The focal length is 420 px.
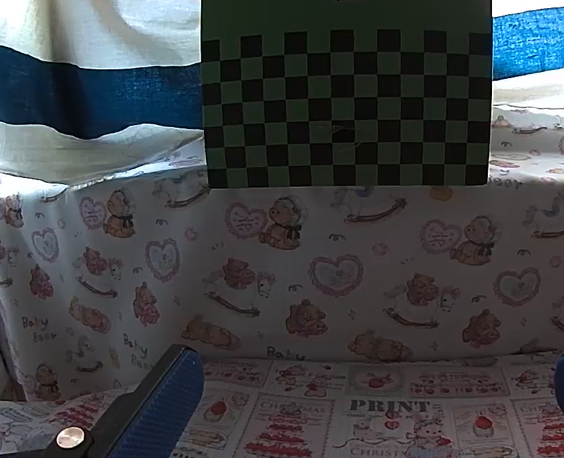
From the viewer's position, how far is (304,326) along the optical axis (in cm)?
30.4

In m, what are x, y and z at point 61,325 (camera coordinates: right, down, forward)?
(-0.221, 0.091, 0.362)

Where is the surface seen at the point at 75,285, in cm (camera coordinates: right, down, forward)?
(-18.9, 4.9, 34.1)

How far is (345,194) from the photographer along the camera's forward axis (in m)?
0.269

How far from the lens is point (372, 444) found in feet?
0.731

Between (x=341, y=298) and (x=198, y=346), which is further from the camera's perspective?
(x=198, y=346)

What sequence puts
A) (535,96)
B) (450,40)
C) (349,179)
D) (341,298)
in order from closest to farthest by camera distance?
(450,40) → (349,179) → (341,298) → (535,96)

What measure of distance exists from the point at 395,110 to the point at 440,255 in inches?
4.24

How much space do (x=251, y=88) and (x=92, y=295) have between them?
228 mm

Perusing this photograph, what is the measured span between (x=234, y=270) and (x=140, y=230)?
0.082 metres

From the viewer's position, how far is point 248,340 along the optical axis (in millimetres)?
318

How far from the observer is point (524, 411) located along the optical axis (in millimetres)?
222

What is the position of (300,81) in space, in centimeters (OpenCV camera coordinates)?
(0.8, -8.5, 23.0)

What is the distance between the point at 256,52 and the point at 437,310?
213 millimetres

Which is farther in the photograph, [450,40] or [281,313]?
[281,313]

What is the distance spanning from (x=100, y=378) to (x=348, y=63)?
35.3cm

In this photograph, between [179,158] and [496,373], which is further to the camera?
[179,158]

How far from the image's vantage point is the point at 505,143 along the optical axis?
33.7 cm

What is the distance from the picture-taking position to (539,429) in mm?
203

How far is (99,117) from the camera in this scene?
32.2cm

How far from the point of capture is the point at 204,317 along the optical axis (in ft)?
1.041

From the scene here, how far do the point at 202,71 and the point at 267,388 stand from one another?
0.712ft

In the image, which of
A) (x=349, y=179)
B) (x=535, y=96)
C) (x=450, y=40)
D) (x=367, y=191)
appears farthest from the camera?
(x=535, y=96)
